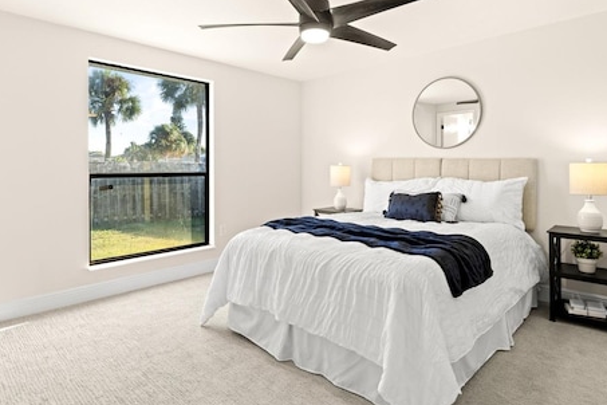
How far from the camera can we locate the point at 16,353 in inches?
113

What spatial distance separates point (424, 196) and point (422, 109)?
1.26 metres

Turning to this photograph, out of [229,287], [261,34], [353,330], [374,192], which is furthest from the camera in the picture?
[374,192]

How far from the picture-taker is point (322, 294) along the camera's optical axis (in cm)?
244

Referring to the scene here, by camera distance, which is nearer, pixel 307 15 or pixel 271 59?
pixel 307 15

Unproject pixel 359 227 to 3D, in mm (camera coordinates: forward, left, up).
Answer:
(3196, -453, -190)

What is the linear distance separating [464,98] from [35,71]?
413cm

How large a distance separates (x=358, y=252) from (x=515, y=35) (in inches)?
114

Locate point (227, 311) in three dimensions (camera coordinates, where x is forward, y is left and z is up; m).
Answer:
(3.61, 0.67, -0.95)

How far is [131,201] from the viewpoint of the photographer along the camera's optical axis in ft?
14.4

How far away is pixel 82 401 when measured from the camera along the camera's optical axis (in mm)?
2285

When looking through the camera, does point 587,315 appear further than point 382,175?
No

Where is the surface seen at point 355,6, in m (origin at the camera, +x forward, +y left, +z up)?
(2.35, -0.32, 1.21)

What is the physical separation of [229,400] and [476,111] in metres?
3.49

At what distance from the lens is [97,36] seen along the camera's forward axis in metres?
3.81

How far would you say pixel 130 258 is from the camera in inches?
173

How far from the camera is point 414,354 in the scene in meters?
2.01

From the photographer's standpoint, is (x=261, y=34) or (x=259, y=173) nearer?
(x=261, y=34)

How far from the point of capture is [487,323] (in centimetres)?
250

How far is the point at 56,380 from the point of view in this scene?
8.21 ft

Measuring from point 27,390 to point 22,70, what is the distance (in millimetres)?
2566

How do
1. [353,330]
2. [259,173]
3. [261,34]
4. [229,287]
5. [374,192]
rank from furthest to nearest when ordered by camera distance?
1. [259,173]
2. [374,192]
3. [261,34]
4. [229,287]
5. [353,330]

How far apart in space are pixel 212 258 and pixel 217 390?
2.75 m
